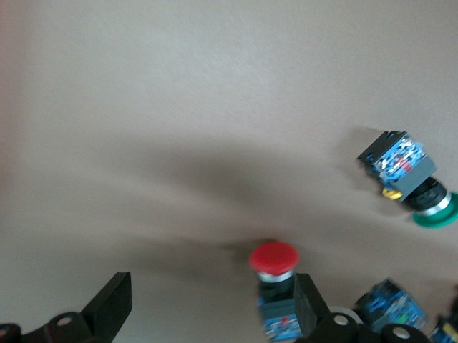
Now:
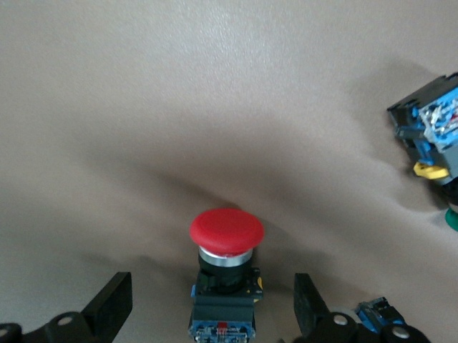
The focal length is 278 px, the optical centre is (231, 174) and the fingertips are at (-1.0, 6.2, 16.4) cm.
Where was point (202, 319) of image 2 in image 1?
[271, 318]
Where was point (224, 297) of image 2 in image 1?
[282, 301]
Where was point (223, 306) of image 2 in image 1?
[282, 306]
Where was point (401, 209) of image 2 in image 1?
[382, 217]
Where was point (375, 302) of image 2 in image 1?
[383, 282]
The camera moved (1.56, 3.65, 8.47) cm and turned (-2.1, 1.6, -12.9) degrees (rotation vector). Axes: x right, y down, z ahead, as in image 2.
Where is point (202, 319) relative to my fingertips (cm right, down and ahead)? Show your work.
Same point in image 1: (271, 318)
Lens distortion: small
Corrected for the turn = (271, 318) rotated by (2.1, -1.6, 12.9) degrees = (231, 309)
Disparity in x = 231 - 202 = 29 px
Pixels from centre = 231 - 231 = 0 px
Depth = (focal length * move right - pixels from centre * move ahead) / disparity = (278 * 1.56 - 0 * 8.47) / 29 = (433.68 - 0) / 29 = 433.68 / 29 = 15.0 cm
Right of the camera = (x - centre x) * depth / focal length = (202 - 231) * 15.0 / 278 = -1.6 cm
Down from the camera = (y - centre y) * depth / focal length = (319 - 174) * 15.0 / 278 = 7.8 cm
Offset = (right, down, depth) - fingertips = (-1.6, 7.8, 15.0) - (-1.0, 6.2, 16.4) = (-0.6, 1.6, -1.4) cm
If I closed now, would that point be between the fingertips? maybe
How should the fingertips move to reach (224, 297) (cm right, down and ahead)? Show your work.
Same point in image 1: (282, 301)
Lens distortion: small
Corrected for the turn = (282, 301) rotated by (2.1, -1.6, 12.9) degrees = (245, 296)
Disparity in x = 245 - 224 = 21 px
Pixels from centre = 245 - 231 = 14 px
Depth = (focal length * move right - pixels from centre * move ahead) / disparity = (278 * 1.56 - 14 * 8.47) / 21 = (433.68 - 118.58) / 21 = 315.1 / 21 = 15.0 cm
Right of the camera = (x - centre x) * depth / focal length = (224 - 231) * 15.0 / 278 = -0.4 cm
Down from the camera = (y - centre y) * depth / focal length = (297 - 174) * 15.0 / 278 = 6.6 cm
Offset = (right, down, depth) - fingertips = (-0.4, 6.6, 15.0) - (-1.0, 6.2, 16.4) = (0.6, 0.4, -1.4) cm
If I closed now, would that point be between the fingertips? yes
